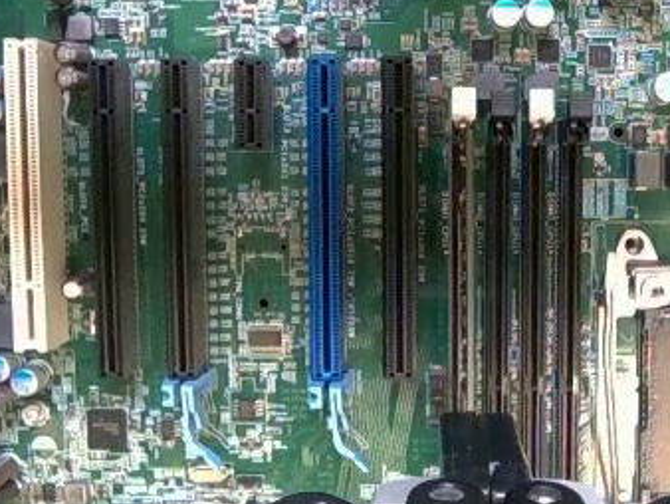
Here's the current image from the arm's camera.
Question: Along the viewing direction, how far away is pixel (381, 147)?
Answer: 22.2 centimeters

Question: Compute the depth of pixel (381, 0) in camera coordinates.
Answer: 21.9 centimeters

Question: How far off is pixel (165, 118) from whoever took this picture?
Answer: 22.2 centimeters

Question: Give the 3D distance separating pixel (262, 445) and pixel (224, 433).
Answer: 1.2 centimeters

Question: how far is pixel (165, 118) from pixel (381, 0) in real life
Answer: 6.9 centimeters

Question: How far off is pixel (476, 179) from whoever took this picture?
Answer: 21.9 centimeters

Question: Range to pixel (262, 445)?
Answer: 23.7 centimeters

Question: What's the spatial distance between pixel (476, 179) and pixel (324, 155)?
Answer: 4.4 centimeters

